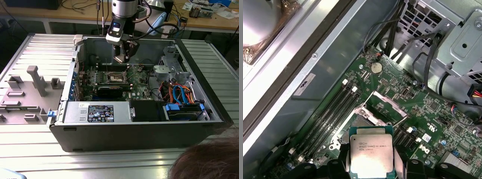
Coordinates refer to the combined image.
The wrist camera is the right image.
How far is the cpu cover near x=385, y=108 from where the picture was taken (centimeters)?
Its depth is about 27.1cm.
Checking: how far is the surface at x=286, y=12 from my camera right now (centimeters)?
Roughly 30.4cm from the viewpoint.
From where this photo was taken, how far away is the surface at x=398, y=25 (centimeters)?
Estimated at 28.7cm.
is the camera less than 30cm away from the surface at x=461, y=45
Yep.
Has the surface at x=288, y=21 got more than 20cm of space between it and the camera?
Yep.
